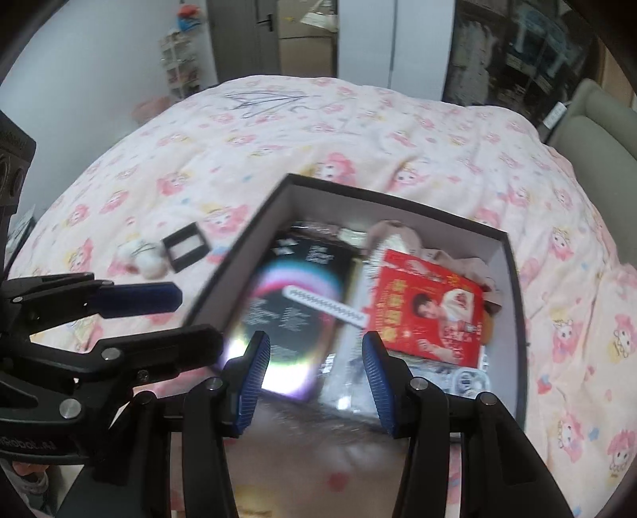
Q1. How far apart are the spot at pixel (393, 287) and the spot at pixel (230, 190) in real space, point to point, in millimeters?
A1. approx. 342 millimeters

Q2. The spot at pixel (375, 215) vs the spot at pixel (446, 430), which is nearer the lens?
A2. the spot at pixel (446, 430)

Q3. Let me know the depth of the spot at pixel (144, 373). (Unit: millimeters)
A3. approx. 67 millimeters

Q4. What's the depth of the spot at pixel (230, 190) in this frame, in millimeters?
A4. approx. 423 millimeters

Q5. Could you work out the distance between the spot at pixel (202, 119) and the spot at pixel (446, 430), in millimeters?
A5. approx. 852 millimeters

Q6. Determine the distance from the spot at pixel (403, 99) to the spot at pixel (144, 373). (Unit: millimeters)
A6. approx. 1100 millimeters

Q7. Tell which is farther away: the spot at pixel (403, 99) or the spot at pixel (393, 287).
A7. the spot at pixel (403, 99)

